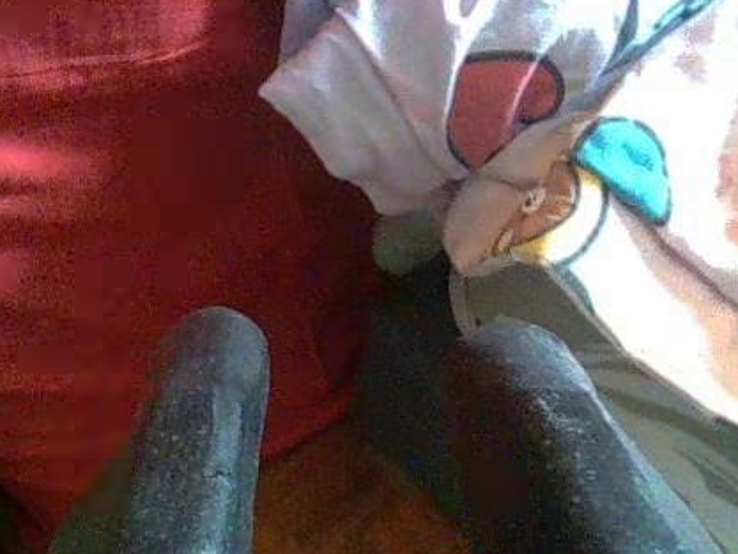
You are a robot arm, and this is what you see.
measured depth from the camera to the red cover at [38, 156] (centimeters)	33.0
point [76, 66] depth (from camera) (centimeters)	30.4
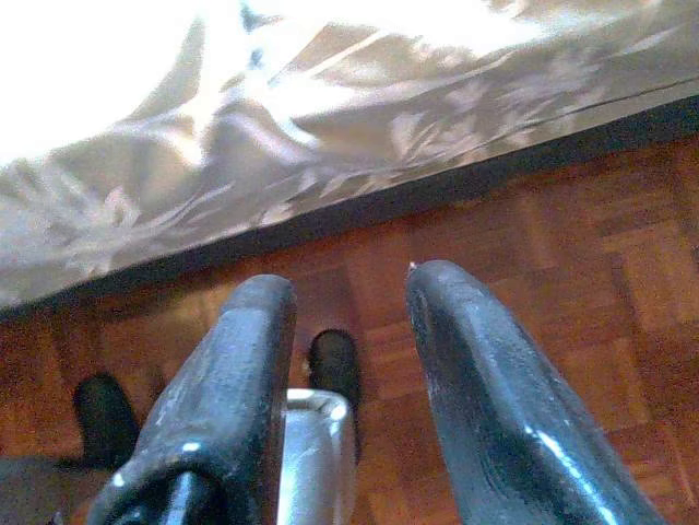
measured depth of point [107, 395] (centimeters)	65.2
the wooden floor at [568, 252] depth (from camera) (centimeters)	67.8
